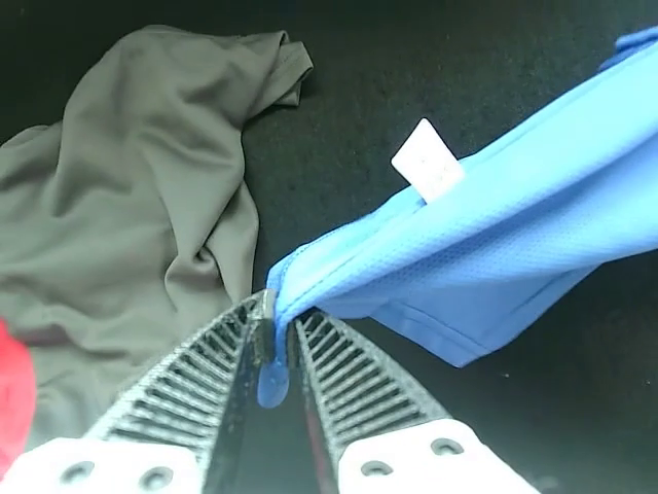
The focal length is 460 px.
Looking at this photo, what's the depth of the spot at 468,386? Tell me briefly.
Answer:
32.1cm.
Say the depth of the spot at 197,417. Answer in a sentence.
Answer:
It's about 8.8cm away.
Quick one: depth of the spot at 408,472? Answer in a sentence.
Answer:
The depth is 7.4cm.
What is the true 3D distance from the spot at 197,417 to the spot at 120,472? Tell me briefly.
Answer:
approx 1.8cm
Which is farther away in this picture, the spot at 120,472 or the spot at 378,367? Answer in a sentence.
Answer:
The spot at 378,367 is farther.
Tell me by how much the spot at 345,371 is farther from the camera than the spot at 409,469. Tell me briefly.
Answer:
Roughly 2.7cm farther from the camera.
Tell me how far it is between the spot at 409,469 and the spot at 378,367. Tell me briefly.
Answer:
2.8cm or so.
